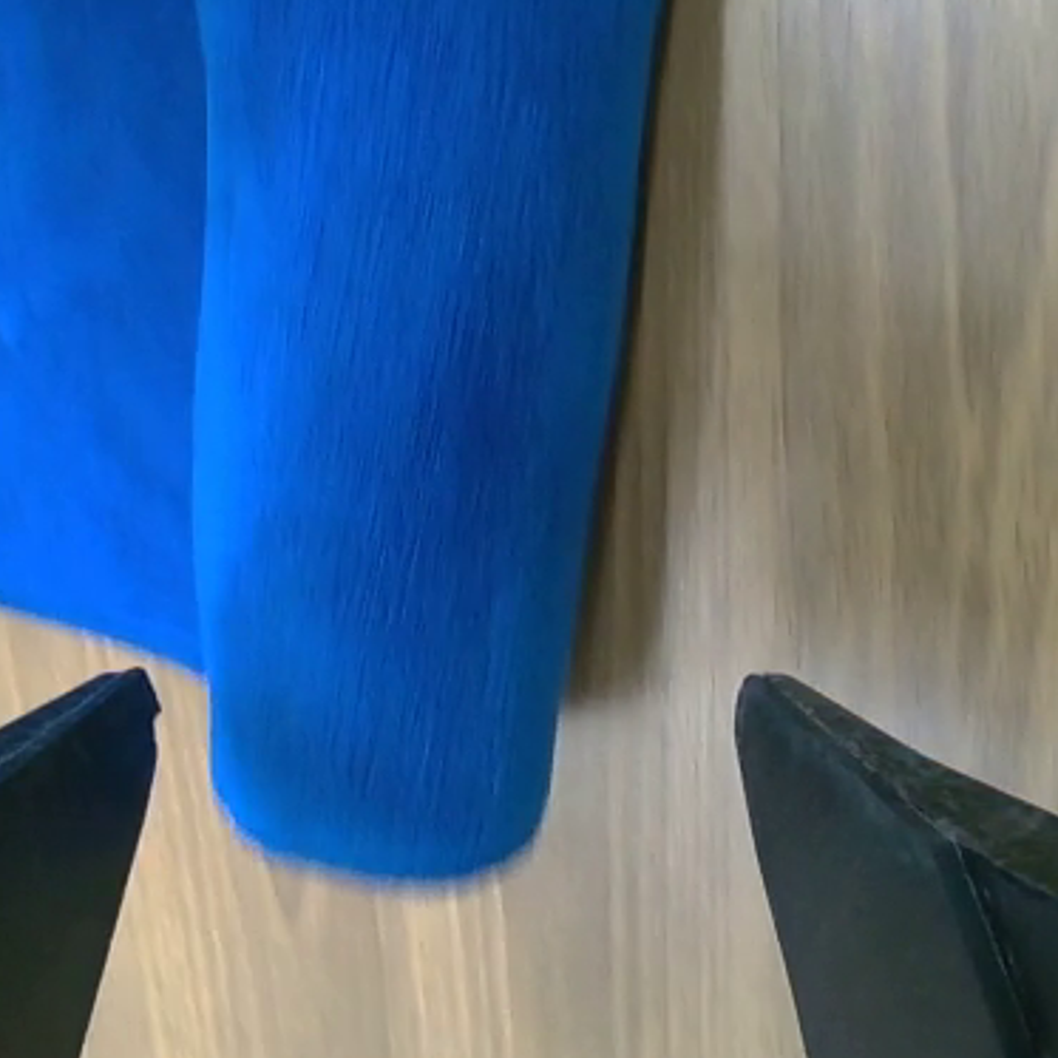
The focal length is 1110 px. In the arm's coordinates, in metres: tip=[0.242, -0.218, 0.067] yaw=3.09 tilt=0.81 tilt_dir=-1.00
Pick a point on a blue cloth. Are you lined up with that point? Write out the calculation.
Blue cloth: at (426, 60)
Spot straight below the gripper: (483, 670)
Offset right in the picture ≈ -0.008 m
Offset up in the picture ≈ 0.082 m
Picture right, in the arm's axes = (cos(yaw), sin(yaw)) = (cos(3.09), sin(3.09)) = (-0.999, 0.052)
Picture up, in the arm's axes = (-sin(yaw), cos(yaw)) = (-0.052, -0.999)
Move = offset right × picture right + offset up × picture up = -0.008 × (-0.999, 0.052) + 0.082 × (-0.052, -0.999) = (0.004, -0.082) m
New position = tip + move = (0.242, -0.218) + (0.004, -0.082) = (0.246, -0.300) m
Length of the move = √(0.004² + (-0.082)²) = 0.082 m
Lined up (within 0.02 m)? 0.082 ≥ 0.02, so no
